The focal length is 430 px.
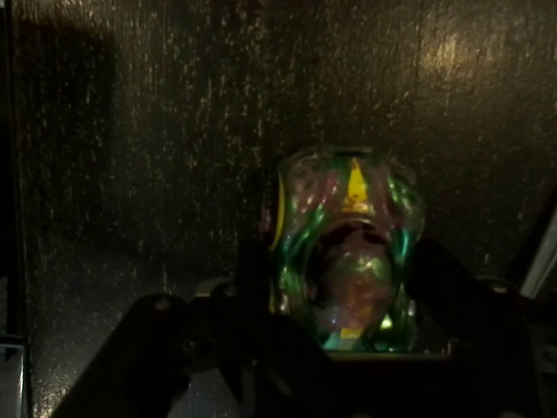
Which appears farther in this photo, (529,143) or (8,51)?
(529,143)

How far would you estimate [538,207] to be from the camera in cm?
19.2

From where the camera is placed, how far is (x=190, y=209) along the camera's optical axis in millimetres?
173

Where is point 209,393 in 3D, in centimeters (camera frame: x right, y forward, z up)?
(-3.1, 18.8, -8.2)

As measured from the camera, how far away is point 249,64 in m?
0.167

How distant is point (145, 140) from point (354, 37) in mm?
92

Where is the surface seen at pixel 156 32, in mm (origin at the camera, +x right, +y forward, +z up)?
(-47, 161, 67)

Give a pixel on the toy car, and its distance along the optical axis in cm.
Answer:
(350, 191), 15.3 cm

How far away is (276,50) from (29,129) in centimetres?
10.1

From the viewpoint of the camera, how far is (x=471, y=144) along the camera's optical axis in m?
0.184

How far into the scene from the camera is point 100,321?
0.580ft

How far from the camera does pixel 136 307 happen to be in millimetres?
113

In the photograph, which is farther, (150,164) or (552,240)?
(552,240)

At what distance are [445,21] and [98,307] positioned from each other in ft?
0.604

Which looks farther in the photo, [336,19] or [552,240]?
[552,240]

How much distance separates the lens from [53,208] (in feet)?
0.547

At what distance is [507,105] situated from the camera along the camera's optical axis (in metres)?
0.183

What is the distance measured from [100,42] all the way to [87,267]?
0.089m
